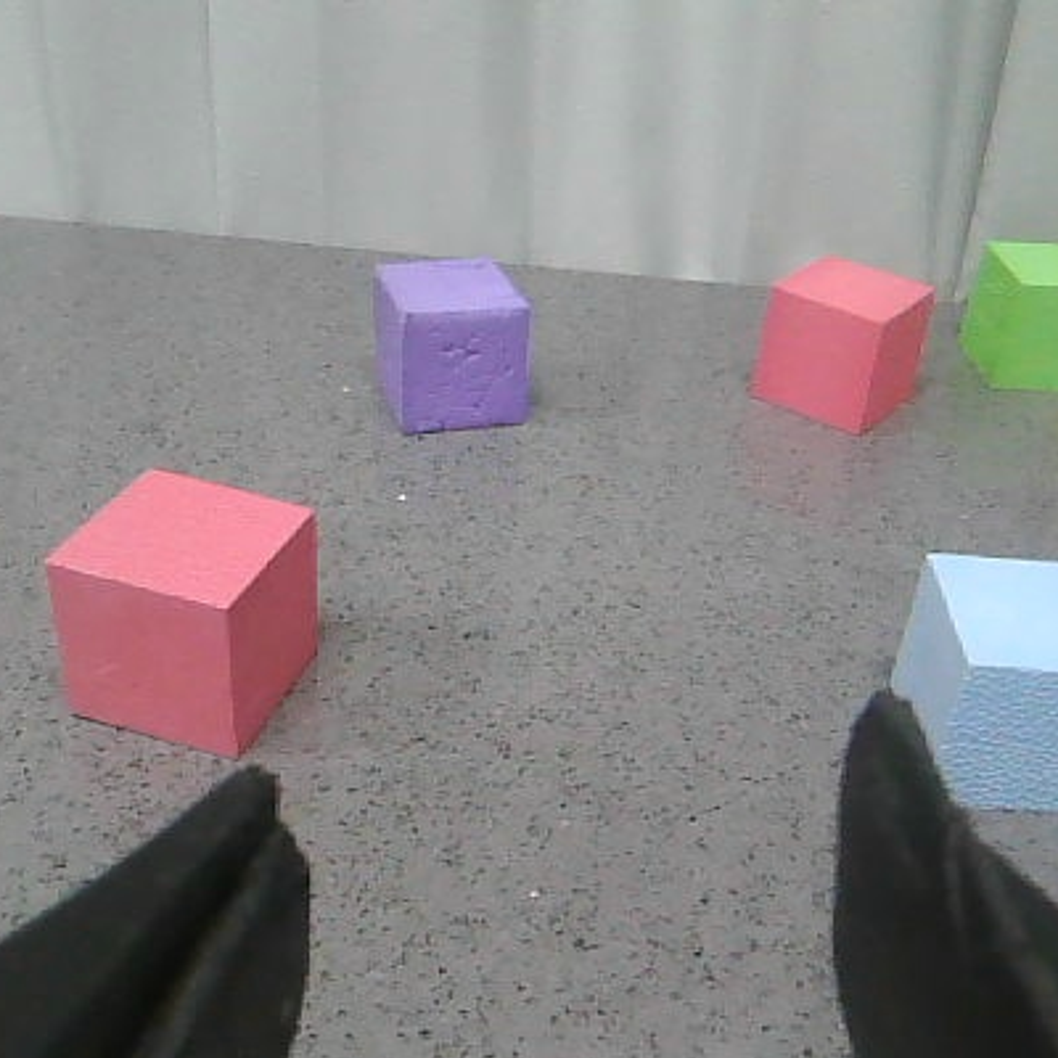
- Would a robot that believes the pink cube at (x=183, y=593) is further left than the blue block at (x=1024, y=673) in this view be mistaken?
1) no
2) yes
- 1
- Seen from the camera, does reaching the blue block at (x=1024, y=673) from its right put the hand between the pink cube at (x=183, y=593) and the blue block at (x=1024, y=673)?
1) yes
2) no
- 2
